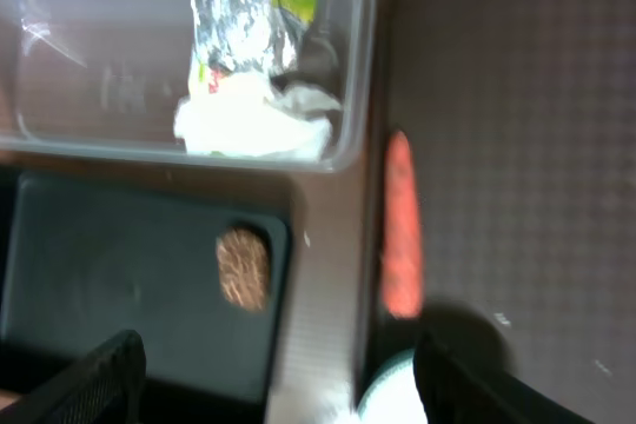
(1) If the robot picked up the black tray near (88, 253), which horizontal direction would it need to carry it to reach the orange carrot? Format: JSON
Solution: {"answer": "right"}
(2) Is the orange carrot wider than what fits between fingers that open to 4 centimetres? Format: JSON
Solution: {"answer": false}
